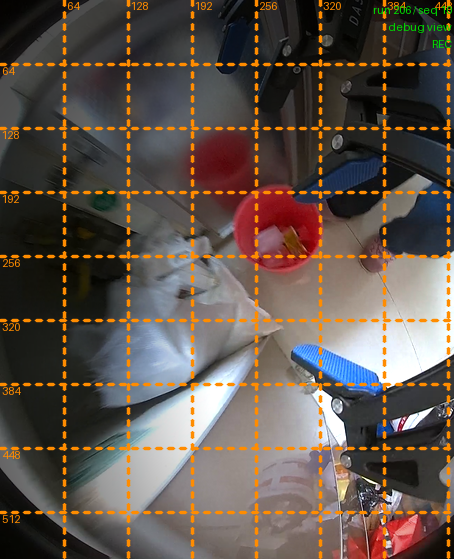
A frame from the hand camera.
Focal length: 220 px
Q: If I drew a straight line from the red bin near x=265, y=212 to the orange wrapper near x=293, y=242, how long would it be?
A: 13.2 centimetres.
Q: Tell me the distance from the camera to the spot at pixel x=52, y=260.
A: 28.3 centimetres.
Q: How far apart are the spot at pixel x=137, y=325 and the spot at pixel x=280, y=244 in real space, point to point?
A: 50.4 centimetres.
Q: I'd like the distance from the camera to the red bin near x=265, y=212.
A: 60.4 centimetres.
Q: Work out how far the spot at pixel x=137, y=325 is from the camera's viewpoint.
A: 28.0 centimetres.
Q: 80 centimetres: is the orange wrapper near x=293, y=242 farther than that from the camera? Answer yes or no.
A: No.
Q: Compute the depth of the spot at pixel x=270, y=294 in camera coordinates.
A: 71.7 centimetres.
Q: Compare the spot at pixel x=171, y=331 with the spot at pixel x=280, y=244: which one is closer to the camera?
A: The spot at pixel x=171, y=331.
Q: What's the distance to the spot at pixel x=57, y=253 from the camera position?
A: 29.1 centimetres.
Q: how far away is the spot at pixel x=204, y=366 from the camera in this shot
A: 41.1 centimetres.
